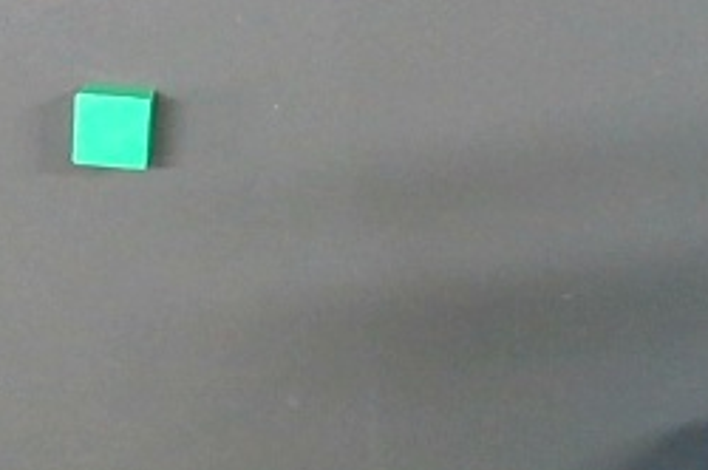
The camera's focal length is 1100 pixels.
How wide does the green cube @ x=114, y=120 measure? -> 3.7 centimetres
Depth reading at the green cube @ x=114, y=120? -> 53.0 centimetres
